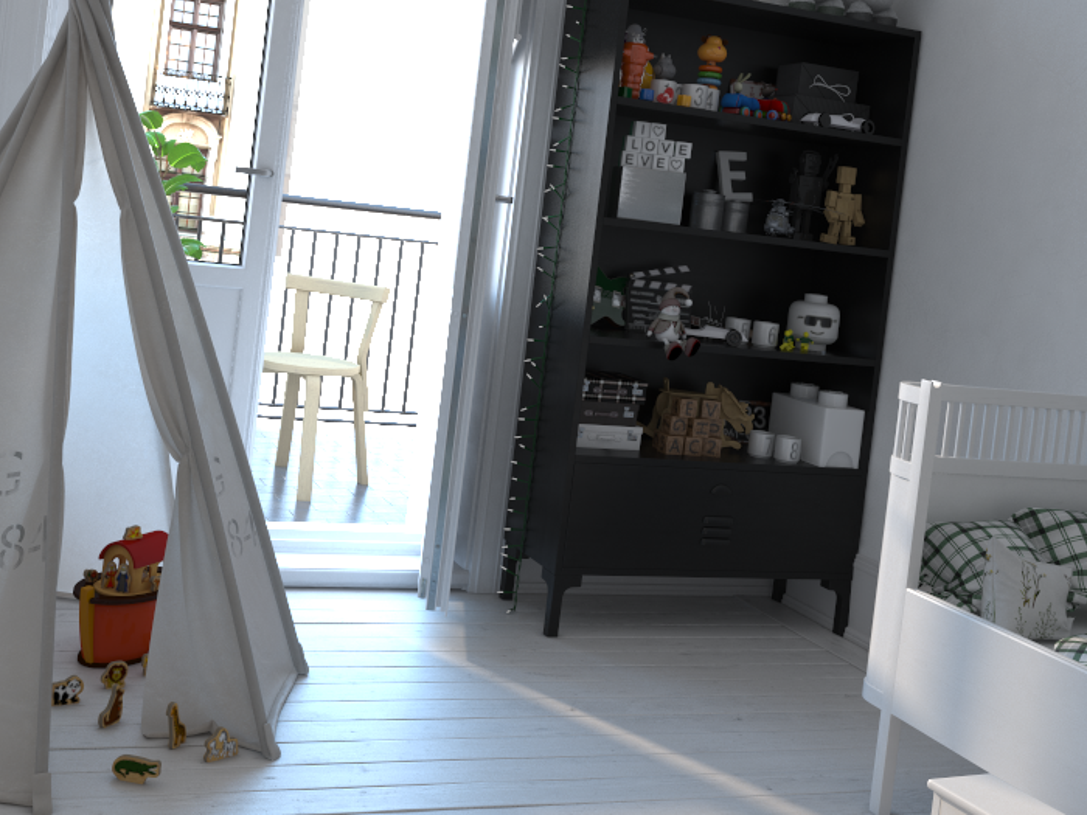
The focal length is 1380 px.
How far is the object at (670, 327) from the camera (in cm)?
354.9
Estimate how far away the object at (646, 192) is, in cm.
362.5
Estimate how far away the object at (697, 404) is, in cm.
385.1
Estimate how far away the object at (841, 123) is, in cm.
376.7
